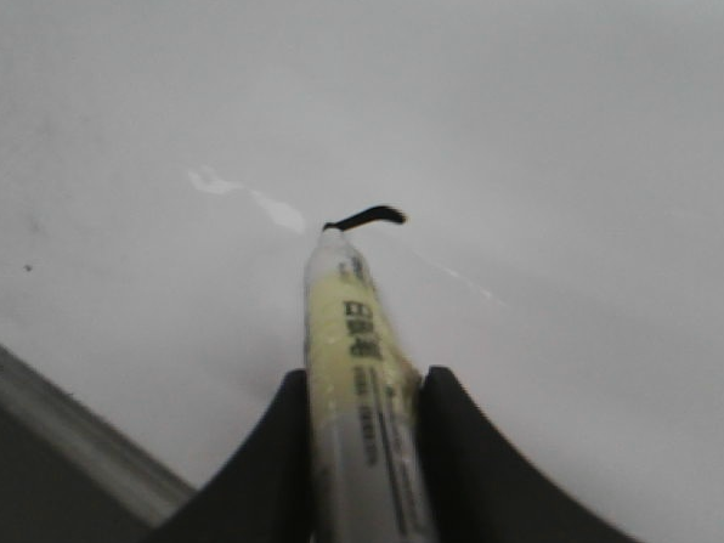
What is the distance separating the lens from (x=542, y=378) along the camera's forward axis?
14.5 centimetres

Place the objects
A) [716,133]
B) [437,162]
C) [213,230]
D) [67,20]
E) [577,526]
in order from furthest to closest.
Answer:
[67,20], [213,230], [437,162], [716,133], [577,526]

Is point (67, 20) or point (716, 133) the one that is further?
point (67, 20)

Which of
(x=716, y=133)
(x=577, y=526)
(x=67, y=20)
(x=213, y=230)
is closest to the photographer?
(x=577, y=526)

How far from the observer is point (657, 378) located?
0.135 metres

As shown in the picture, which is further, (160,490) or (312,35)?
(160,490)

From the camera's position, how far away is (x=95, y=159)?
201 mm

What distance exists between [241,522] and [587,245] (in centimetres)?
10.3

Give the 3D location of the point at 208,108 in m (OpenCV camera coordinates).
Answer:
(-0.047, -0.050, 0.182)

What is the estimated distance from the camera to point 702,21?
12.8cm

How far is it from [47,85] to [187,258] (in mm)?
84

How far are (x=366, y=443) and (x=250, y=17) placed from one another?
0.444ft

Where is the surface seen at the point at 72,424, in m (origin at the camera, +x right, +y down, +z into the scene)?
(-0.099, 0.052, 0.208)

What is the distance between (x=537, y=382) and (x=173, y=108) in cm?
13.5

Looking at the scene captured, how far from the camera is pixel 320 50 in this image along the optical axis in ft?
0.545

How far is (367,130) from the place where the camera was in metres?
0.162

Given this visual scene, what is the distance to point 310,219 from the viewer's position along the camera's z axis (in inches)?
6.68

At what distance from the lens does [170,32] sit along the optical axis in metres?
0.187

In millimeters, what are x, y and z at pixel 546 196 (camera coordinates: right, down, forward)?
(45, -18, 143)

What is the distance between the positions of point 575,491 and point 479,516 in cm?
8.1

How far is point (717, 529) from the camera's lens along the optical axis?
13.1 centimetres

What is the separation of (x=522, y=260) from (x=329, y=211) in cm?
5.5

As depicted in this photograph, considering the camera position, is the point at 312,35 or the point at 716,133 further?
the point at 312,35
